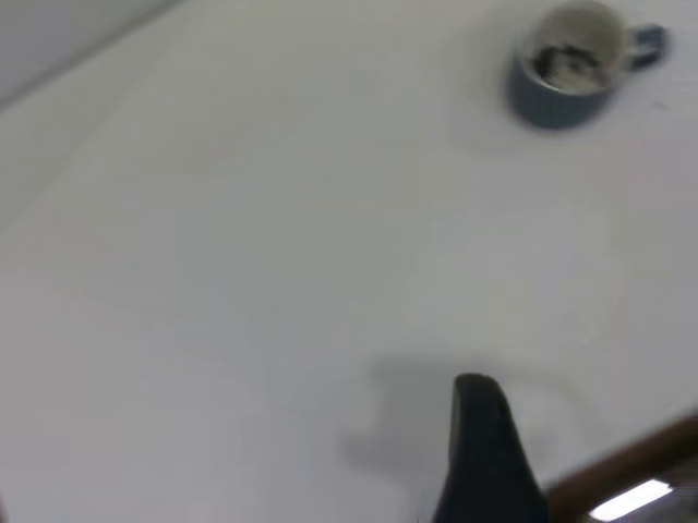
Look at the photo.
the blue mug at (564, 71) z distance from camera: 0.555 metres
